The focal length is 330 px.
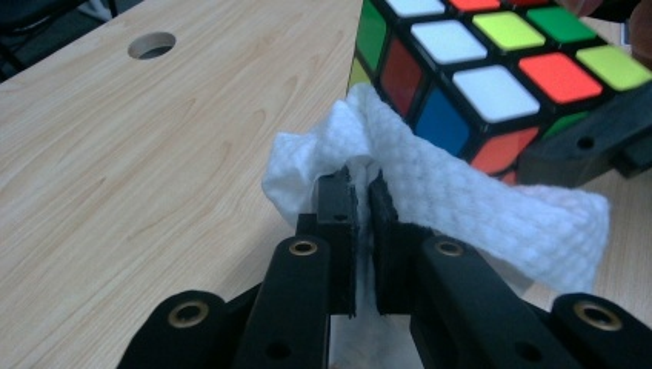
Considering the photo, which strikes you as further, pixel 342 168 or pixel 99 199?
pixel 99 199

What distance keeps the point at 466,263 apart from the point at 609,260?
189 millimetres

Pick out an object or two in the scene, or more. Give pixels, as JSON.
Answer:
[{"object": "white textured wipe", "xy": [452, 191]}]

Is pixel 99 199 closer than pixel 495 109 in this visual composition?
No

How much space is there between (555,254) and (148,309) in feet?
0.657

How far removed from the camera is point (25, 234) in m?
0.222

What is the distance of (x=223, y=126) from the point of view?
27.1 centimetres

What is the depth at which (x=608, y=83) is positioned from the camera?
73 millimetres

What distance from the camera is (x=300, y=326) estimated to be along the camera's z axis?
0.052m

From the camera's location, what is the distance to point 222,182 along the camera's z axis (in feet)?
0.784

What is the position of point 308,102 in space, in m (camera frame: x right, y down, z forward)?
(-0.014, -0.069, 0.282)

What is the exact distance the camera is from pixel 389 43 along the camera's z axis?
85 millimetres

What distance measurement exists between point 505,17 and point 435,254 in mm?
63

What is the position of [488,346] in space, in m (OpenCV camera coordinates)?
(0.023, 0.023, 0.047)

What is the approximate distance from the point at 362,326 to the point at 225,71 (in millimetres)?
287

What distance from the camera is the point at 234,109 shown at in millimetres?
282

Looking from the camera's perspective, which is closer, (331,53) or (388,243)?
(388,243)

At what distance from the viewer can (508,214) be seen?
0.075 metres
